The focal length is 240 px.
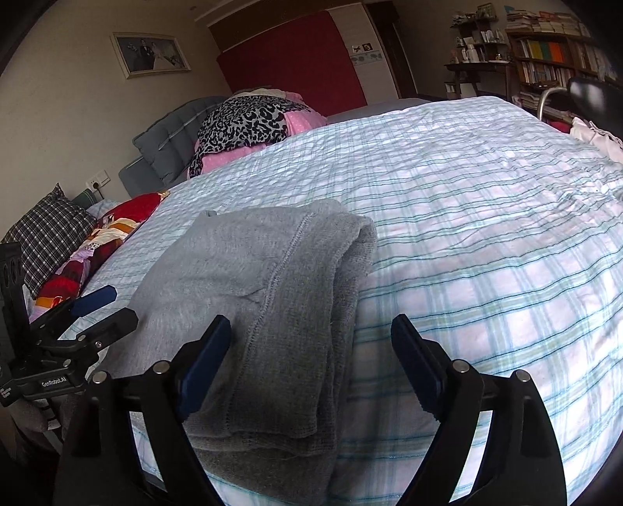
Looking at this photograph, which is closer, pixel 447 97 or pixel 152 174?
pixel 152 174

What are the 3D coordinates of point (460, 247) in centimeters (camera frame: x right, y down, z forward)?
(12.7, -0.5, 17.1)

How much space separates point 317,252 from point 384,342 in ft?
0.219

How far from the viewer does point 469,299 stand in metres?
0.123

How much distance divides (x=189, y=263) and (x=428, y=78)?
494.4 centimetres

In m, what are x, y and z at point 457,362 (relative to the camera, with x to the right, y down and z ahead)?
(0.054, 0.039, 0.068)

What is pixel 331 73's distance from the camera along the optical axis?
2.658 meters

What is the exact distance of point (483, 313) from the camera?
112 mm

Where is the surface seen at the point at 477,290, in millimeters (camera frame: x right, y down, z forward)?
(108, 23, 124)

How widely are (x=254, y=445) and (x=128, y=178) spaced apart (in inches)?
65.49

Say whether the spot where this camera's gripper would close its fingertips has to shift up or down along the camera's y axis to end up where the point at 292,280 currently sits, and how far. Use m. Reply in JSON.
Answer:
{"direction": "up", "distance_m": 0.022}

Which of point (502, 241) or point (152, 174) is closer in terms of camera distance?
point (502, 241)

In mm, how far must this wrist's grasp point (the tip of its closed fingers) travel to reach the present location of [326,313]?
14

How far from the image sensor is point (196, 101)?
1723 mm

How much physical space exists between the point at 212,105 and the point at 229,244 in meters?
2.542

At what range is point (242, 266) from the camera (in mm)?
158

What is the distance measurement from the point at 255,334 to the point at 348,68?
366.8 cm

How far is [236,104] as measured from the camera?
121.3cm

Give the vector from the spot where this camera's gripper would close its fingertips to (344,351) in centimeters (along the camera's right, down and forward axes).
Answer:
(1.8, 1.6, -0.8)

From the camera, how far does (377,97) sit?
9.902 feet

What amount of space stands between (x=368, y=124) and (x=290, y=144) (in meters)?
0.231

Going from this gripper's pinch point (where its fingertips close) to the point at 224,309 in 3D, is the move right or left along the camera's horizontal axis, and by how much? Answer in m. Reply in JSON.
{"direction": "left", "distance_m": 0.052}

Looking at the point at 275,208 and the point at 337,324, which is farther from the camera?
the point at 275,208

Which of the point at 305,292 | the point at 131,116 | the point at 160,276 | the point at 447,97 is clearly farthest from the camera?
the point at 447,97

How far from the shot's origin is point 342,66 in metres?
2.579

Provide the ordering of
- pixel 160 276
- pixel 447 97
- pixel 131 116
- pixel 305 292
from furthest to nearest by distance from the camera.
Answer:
pixel 447 97
pixel 131 116
pixel 160 276
pixel 305 292

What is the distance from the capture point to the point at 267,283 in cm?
13.9
